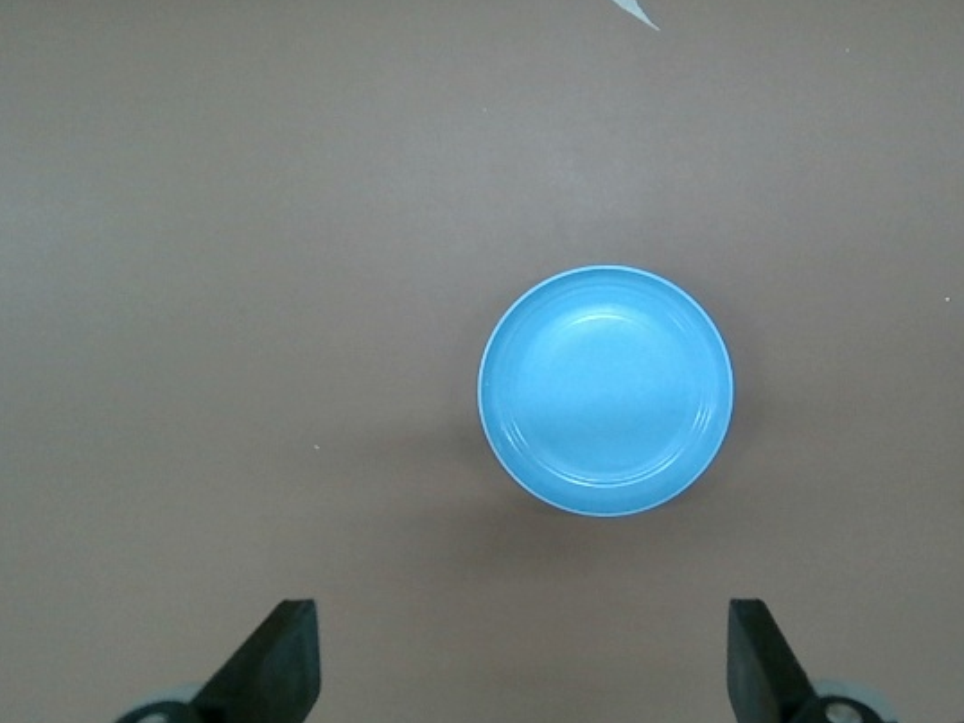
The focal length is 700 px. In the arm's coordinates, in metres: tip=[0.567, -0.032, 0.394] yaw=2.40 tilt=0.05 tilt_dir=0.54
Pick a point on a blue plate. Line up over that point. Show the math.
Blue plate: at (605, 370)
Spot straight below the gripper: (563, 363)
Error right in the picture ≈ 0.034 m
Error up in the picture ≈ -0.006 m
Picture right, in the arm's axes = (cos(yaw), sin(yaw)) = (cos(2.40), sin(2.40)) = (-0.737, 0.675)
Picture up, in the arm's axes = (-sin(yaw), cos(yaw)) = (-0.675, -0.737)
Move = error right · picture right + error up · picture up = 0.034 · (-0.737, 0.675) + (-0.006) · (-0.675, -0.737) = (-0.021, 0.027) m
Target = tip + move = (0.567, -0.032) + (-0.021, 0.027) = (0.546, -0.005) m
Distance to move = √((-0.021)² + 0.027²) = 0.034 m
Lined up already (within 0.02 m)? 0.034 ≥ 0.02, so no
